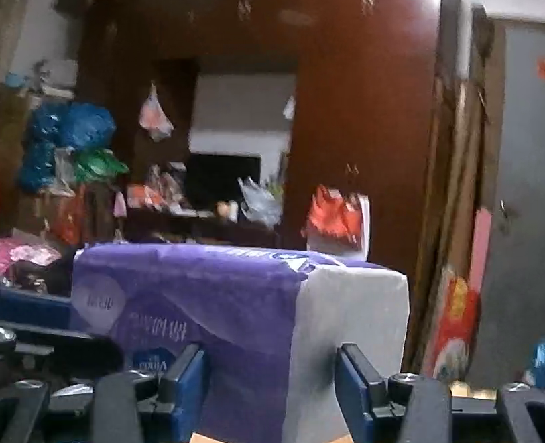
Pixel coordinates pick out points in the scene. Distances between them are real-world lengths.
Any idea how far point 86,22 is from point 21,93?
Looks like 0.76 m.
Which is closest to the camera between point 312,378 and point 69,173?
Point 312,378.
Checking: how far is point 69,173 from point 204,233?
Straight line: 1.00 m.
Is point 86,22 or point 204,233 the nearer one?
That's point 204,233.
